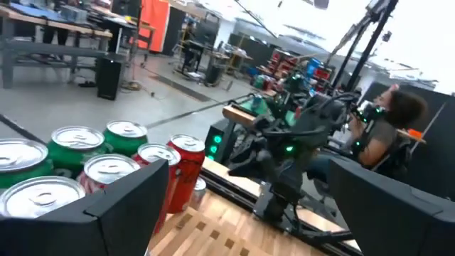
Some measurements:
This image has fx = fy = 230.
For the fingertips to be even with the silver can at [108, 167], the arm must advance 118 mm.
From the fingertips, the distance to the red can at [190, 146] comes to 252 mm.
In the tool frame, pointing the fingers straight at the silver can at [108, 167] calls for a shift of 139 mm to the left and 65 mm down.
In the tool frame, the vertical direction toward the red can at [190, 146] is down.
